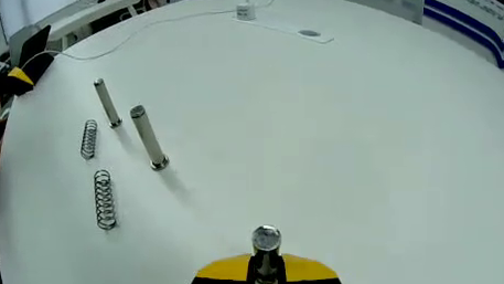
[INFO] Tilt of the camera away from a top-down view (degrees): 45
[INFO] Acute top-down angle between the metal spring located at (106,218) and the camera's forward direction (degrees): 28
